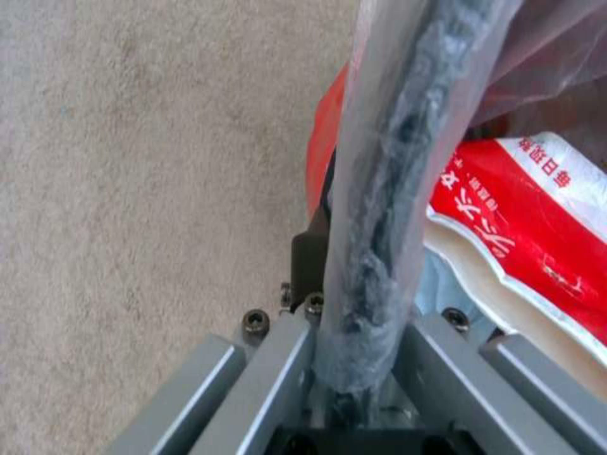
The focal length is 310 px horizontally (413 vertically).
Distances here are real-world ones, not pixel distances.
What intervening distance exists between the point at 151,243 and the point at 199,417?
0.32 metres

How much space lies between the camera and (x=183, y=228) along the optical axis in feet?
1.15

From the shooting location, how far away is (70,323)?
340 mm

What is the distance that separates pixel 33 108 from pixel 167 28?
0.17 m

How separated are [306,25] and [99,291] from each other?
0.33 m

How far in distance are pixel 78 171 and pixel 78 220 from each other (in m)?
0.04

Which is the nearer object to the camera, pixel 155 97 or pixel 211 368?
pixel 211 368

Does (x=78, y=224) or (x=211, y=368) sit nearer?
(x=211, y=368)

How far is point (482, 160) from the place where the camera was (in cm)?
18.3

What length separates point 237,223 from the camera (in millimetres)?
353

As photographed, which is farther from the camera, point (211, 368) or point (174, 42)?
point (174, 42)

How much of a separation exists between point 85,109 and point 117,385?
0.24 m

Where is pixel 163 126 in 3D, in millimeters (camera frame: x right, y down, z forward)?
(-159, -87, 353)

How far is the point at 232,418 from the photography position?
64 mm

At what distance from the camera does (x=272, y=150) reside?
0.36 m

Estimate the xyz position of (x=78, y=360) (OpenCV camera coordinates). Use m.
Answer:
(-0.247, 0.110, 0.339)

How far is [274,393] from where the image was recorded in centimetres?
7.1

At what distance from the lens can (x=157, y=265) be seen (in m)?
0.35

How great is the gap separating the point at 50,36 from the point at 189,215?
0.22 meters

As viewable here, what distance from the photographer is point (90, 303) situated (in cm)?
34.2

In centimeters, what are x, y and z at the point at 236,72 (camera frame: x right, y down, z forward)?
(-7.7, -13.5, 35.9)
